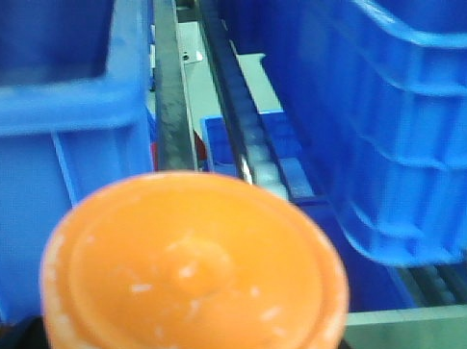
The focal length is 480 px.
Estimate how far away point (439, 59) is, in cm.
25.0
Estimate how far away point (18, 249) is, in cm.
27.3
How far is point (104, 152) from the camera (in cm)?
23.1
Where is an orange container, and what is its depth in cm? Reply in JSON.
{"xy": [194, 293], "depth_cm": 7.4}
